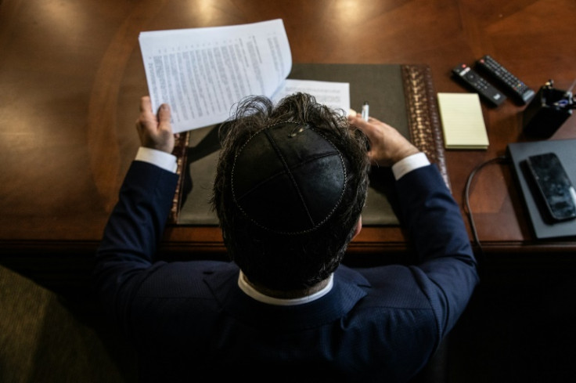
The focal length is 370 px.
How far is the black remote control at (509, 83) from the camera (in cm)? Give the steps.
Opposite edges: (478, 60), (530, 101)
Actual size parallel to the image plane ≈ 17.2 cm
Size in pixels = √((530 − 478)² + (101 − 60)²) = 66 px
Depth = focal length × actual size ÷ size in pixels = 370 × 17.2 ÷ 66 = 96.4 cm
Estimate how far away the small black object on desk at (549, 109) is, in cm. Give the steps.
Opposite edges: (575, 79), (527, 138)
Actual size parallel to the image plane ≈ 17.8 cm
Size in pixels = √((575 − 527)² + (138 − 79)²) = 76 px
Depth = focal length × actual size ÷ size in pixels = 370 × 17.8 ÷ 76 = 86.7 cm
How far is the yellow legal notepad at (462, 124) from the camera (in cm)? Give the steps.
Opposite edges: (462, 93), (462, 149)
Actual size parallel to the image plane ≈ 14.0 cm
Size in pixels = 149 − 93 = 56 px
Depth = focal length × actual size ÷ size in pixels = 370 × 14.0 ÷ 56 = 92.5 cm
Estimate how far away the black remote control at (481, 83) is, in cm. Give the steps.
Opposite edges: (455, 67), (501, 104)
Actual size parallel to the image plane ≈ 15.3 cm
Size in pixels = √((501 − 455)² + (104 − 67)²) = 59 px
Depth = focal length × actual size ÷ size in pixels = 370 × 15.3 ÷ 59 = 95.9 cm
